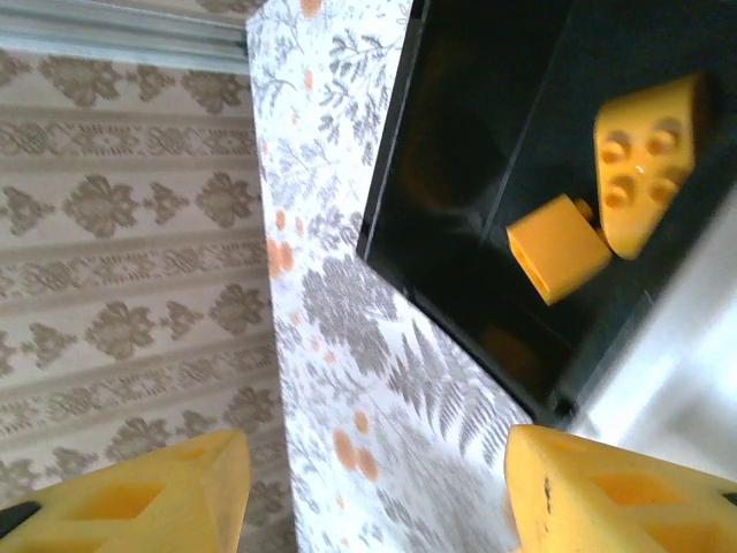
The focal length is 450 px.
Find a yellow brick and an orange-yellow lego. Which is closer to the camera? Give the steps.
Yellow brick: at (556, 247), depth ≈ 18.6 cm
Orange-yellow lego: at (648, 131), depth ≈ 15.1 cm
Comparison: 15.1 < 18.6
Closer to the camera: orange-yellow lego
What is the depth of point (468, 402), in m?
0.282
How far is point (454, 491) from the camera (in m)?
0.306
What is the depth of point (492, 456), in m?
0.271
